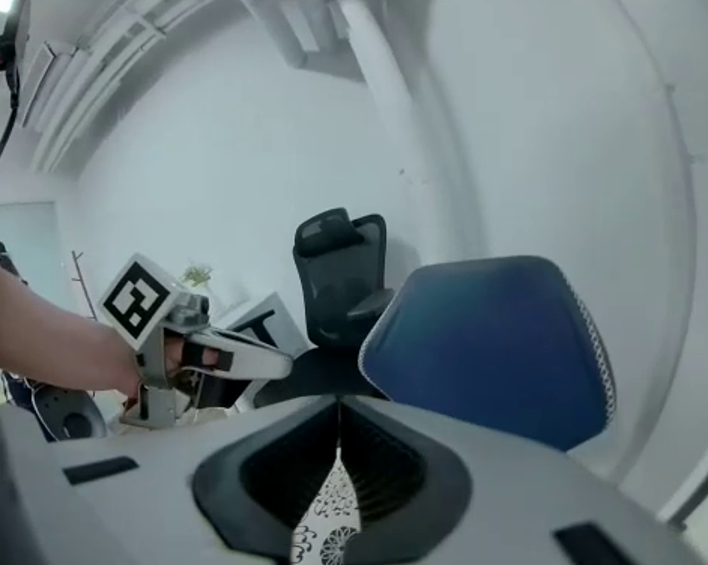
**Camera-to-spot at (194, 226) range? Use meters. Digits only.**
1.316

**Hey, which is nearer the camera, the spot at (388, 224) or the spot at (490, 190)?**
spot at (490, 190)

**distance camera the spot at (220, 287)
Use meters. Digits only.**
1.394

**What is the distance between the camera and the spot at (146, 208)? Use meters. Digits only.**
1.332

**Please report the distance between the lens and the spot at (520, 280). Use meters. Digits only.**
0.317

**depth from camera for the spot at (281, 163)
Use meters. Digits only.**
1.161

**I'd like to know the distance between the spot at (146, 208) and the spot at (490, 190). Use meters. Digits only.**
2.189

